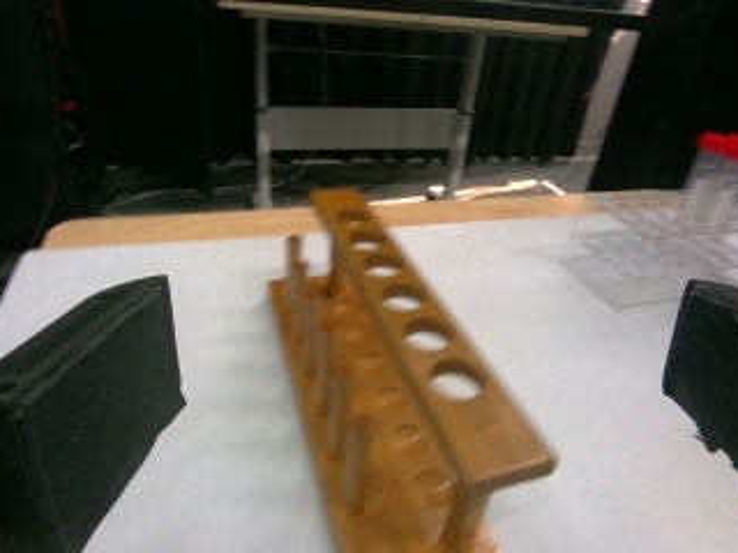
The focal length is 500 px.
1. please estimate depth for the spot at <693, 86>
A rough figure will do.
In camera coordinates, the spot at <693, 86> has a depth of 1.34 metres.
2. depth of the spot at <291, 466>
A rough figure will do.
The estimated depth of the spot at <291, 466> from the camera is 0.26 metres.
3. More than 0.3 metres between the camera and the spot at <612, 284>? (yes/no)
yes
4. Tell me how far into the scene the spot at <623, 489> sits, measured from the camera. A rough figure will do.
The range from the camera to the spot at <623, 489> is 0.27 metres.
5. The spot at <344, 139> or the spot at <247, 372>: which one is farther away from the camera?
In this photo, of the spot at <344, 139> and the spot at <247, 372>, the more distant one is the spot at <344, 139>.
6. Determine the distance from the spot at <291, 466> to the spot at <386, 144>. A rough figure will do.
The vector from the spot at <291, 466> to the spot at <386, 144> has a length of 1.74 metres.
7. How far into the scene is the spot at <386, 144>, counting from the camera? A rough figure will do.
From where the picture was taken, the spot at <386, 144> is about 1.89 metres away.
